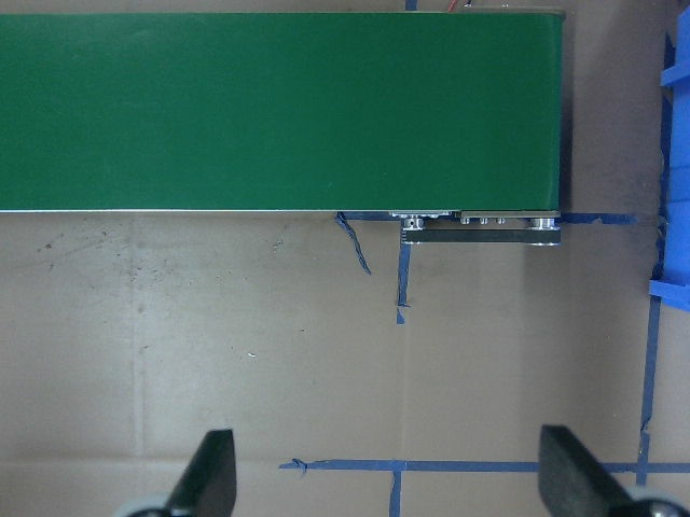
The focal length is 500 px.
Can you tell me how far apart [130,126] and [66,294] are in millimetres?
184

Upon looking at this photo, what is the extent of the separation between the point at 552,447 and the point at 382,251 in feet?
1.107

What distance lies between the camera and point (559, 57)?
38.7 centimetres

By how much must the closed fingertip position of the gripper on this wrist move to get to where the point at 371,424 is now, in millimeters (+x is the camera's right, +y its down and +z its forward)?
(11, 102, 319)

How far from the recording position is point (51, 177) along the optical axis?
39.0cm

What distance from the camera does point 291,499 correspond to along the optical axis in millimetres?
485

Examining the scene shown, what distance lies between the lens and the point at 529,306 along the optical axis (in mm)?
472

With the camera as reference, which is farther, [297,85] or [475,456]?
[475,456]

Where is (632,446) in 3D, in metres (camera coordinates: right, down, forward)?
(0.276, 0.182, 0.483)

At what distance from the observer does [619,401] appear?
1.573 ft

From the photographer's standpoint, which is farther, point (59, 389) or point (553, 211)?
point (59, 389)

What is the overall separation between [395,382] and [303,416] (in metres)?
0.093

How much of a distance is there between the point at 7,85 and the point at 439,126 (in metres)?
0.337

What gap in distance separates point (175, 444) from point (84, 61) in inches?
13.60

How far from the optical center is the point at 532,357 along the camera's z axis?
1.560 feet

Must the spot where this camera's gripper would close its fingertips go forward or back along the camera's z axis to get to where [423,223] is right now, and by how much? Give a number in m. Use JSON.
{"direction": "forward", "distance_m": 0.251}

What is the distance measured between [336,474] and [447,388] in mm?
136

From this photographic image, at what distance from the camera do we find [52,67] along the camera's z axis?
1.263 feet

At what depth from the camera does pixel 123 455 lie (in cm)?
48.0

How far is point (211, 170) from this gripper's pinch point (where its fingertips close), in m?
0.287

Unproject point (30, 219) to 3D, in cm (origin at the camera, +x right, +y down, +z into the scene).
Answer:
(-29.3, -3.6, 46.2)

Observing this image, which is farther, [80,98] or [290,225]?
[290,225]

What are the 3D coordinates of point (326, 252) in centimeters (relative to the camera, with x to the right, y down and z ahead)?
(-2.0, -0.6, 46.6)

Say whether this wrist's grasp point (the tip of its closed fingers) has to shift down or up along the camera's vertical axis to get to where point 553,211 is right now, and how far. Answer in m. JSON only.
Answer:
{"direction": "up", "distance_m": 0.094}

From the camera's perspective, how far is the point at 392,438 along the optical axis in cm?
48.1
